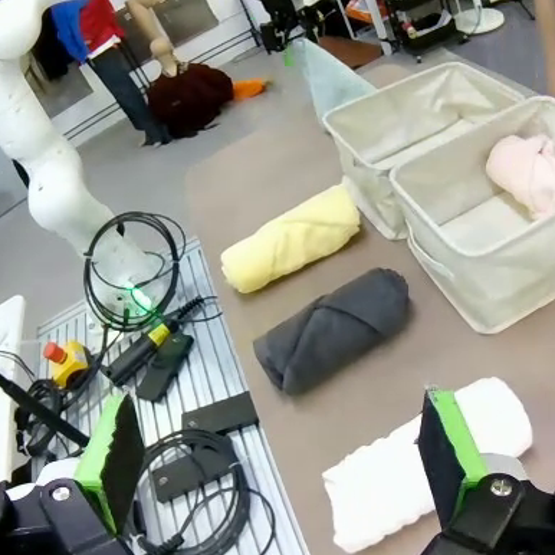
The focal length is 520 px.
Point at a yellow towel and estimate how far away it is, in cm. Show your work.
Pixel: (321, 225)
Edges: (226, 278), (354, 207)
Apparent size = sqrt((354 - 226)^2 + (278 - 207)^2) = 146 px
Actual size: about 22.0 cm
Distance = focal length * actual size / apparent size = 520 * 22.0 / 146 = 78.4 cm
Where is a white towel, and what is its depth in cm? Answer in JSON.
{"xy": [378, 491], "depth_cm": 45.2}
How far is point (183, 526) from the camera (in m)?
0.714
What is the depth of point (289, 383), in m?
0.608
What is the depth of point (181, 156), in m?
3.397
